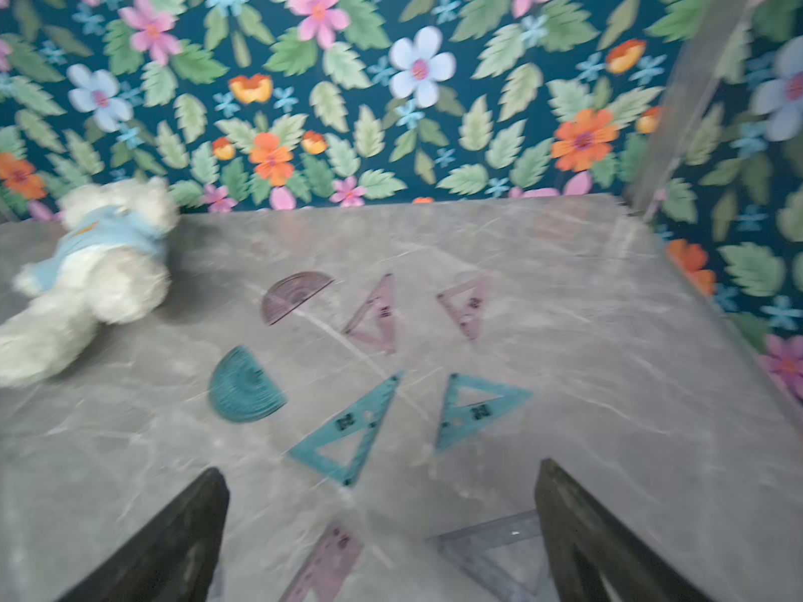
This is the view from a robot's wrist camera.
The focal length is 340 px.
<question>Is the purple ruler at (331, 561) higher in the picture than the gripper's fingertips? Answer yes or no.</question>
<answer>No</answer>
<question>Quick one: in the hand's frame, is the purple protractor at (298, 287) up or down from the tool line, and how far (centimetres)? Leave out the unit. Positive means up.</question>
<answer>-10.3</answer>
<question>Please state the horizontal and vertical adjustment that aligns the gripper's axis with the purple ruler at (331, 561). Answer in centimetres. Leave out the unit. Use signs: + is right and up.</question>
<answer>(-3.0, -17.9)</answer>
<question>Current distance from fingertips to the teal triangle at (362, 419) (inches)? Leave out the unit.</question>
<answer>8.8</answer>
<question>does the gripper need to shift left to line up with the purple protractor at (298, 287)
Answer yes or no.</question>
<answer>Yes</answer>
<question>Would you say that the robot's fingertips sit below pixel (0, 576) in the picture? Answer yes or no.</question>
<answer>No</answer>
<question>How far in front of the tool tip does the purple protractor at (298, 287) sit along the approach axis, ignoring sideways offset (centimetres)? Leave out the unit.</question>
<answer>33.7</answer>
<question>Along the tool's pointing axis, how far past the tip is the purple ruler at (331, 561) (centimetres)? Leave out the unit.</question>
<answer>7.3</answer>
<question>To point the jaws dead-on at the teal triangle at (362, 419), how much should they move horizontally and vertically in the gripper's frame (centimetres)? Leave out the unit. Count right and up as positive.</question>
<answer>(-1.1, -14.8)</answer>
